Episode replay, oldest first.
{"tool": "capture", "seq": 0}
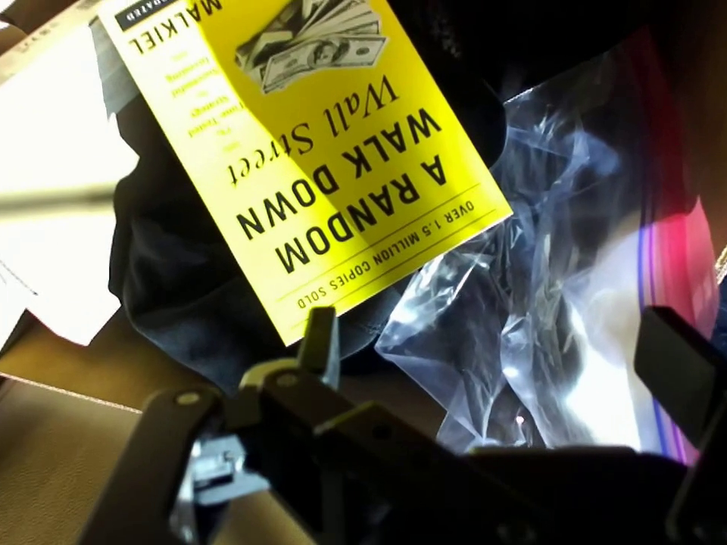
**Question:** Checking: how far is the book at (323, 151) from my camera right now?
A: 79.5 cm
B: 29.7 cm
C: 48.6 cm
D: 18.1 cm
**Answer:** B

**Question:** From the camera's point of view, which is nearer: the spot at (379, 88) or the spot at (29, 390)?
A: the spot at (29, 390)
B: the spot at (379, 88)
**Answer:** B

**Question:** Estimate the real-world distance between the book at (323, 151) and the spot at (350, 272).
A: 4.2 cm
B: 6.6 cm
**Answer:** B

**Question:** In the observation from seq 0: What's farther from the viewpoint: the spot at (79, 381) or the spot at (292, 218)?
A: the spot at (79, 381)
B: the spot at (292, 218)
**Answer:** A

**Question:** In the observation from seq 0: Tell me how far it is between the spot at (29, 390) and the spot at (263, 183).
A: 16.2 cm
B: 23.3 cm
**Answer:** B

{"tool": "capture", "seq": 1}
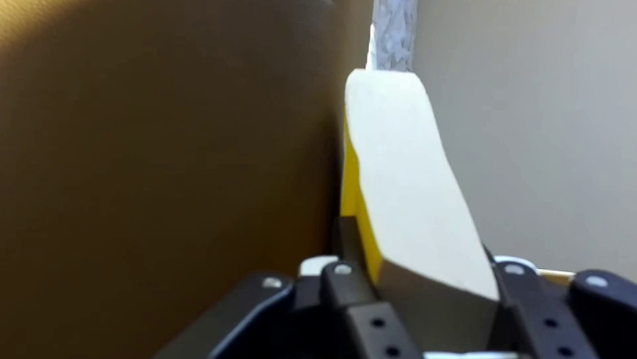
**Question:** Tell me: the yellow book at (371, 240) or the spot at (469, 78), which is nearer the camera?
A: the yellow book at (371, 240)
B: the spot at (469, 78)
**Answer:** A

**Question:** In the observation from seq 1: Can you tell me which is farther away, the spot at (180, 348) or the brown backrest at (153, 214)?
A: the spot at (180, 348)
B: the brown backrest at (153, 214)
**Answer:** B

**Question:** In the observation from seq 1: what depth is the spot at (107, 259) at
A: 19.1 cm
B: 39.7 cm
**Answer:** A

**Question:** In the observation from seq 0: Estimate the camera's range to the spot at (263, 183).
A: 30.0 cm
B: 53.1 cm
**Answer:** A

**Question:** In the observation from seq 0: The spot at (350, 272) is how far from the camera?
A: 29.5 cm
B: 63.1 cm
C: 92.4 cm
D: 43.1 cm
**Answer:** A

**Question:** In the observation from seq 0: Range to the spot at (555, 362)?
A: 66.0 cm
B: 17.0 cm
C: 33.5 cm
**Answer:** C

